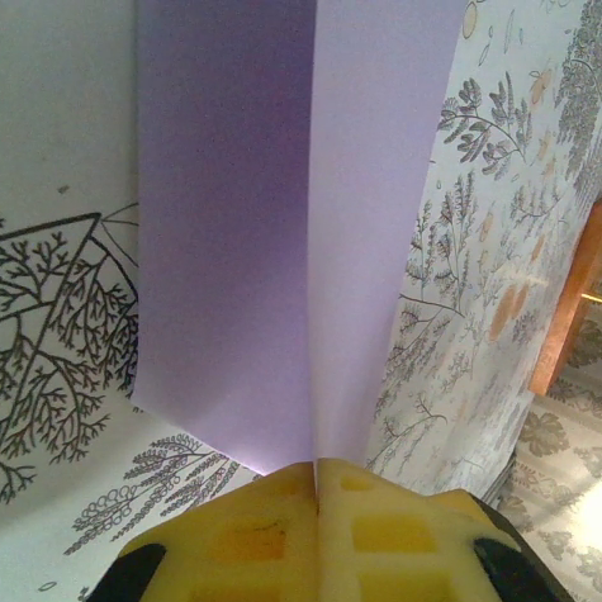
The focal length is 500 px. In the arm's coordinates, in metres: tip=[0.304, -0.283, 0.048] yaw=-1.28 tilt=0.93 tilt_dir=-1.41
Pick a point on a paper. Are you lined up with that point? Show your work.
Paper: at (281, 184)
Spot straight below the gripper: (203, 415)
Offset right in the picture ≈ 0.005 m
Offset up in the picture ≈ 0.056 m
Picture right, in the arm's axes = (cos(yaw), sin(yaw)) = (cos(-1.28), sin(-1.28)) = (0.287, -0.958)
Picture up, in the arm's axes = (-sin(yaw), cos(yaw)) = (0.958, 0.287)
Move = offset right · picture right + offset up · picture up = 0.005 · (0.287, -0.958) + 0.056 · (0.958, 0.287) = (0.055, 0.011) m
New position = tip + move = (0.304, -0.283) + (0.055, 0.011) = (0.359, -0.272) m
Length of the move = √(0.055² + 0.011²) = 0.056 m
Lined up (within 0.02 m)? 0.056 ≥ 0.02, so no
